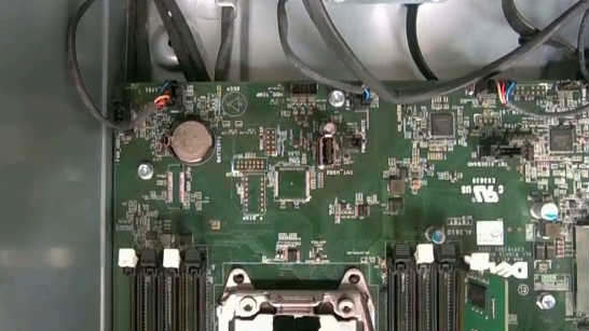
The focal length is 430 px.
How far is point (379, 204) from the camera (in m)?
0.209
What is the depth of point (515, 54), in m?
0.196
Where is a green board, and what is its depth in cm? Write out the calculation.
Location: (410, 168)
Opposite edges: (115, 237), (573, 247)
Apparent size = √((573 - 115)² + (247 - 237)²) = 458 px
Physical size ≈ 22.4 cm
Depth = focal length · physical size / apparent size = 430 · 22.4 / 458 = 21.0 cm
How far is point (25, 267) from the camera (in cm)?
14.5
